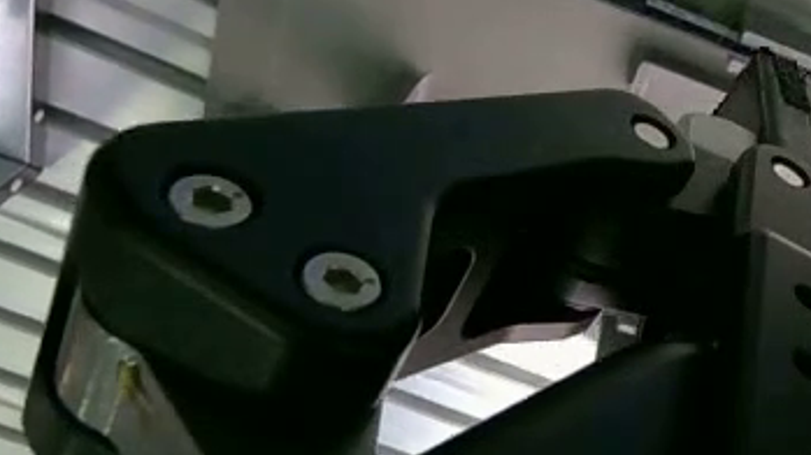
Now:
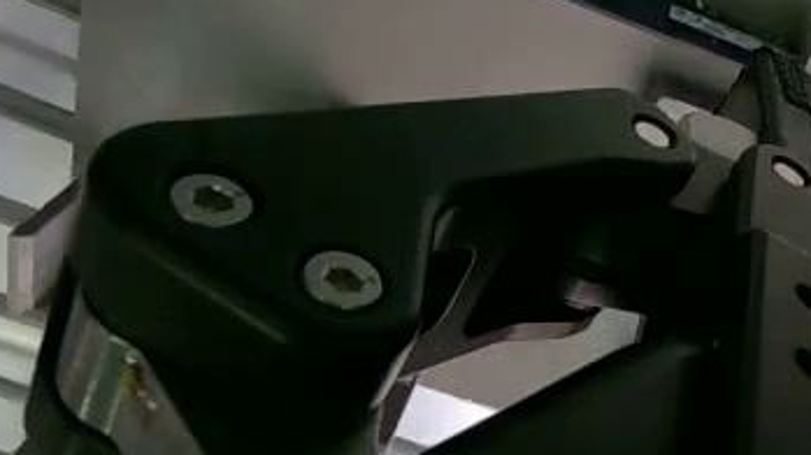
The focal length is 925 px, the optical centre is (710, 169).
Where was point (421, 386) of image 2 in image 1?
hidden
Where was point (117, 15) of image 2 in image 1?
[247, 4]
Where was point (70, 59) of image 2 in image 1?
[208, 37]
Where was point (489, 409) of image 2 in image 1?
hidden
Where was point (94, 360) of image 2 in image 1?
on the gripper
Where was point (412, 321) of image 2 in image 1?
on the gripper
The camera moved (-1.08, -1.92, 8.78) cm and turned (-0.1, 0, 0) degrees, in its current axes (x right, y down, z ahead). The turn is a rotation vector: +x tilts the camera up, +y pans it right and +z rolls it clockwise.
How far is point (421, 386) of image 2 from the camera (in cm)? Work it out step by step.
Match in image 1: hidden, so can't triangulate
Depth by eye: about 30.0 cm
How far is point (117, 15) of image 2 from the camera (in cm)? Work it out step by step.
Match in image 1: (247, 4)
Lens distortion: too large to triangulate
Depth by eye: about 23.3 cm
